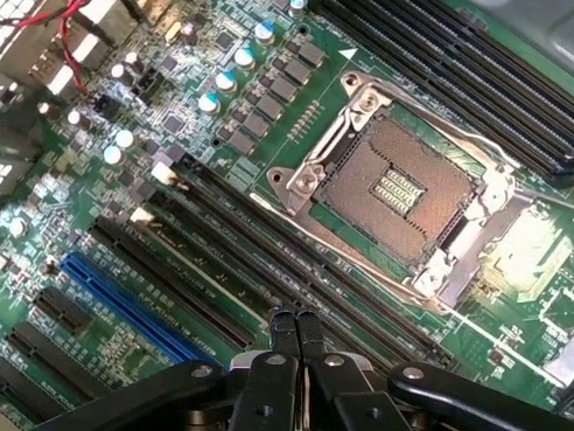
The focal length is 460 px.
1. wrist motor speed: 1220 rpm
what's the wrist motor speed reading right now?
the wrist motor speed is 1220 rpm.
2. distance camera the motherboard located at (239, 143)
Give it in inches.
8.1 inches
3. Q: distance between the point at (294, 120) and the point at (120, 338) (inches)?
5.1 inches
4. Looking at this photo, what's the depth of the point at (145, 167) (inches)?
8.4 inches
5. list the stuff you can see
there's a green motherboard, an empty cpu socket with a metal frame, black slots, a blue slot, small capacitors, red and black wires, and a black gripper.
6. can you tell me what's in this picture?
it's a close-up from above of a green computer circuit board with an open cpu socket and rows of slots, with a black gripper reaching in from the bottom.
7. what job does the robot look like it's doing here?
probably working on computer hardware
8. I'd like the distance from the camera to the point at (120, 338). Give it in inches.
8.3 inches
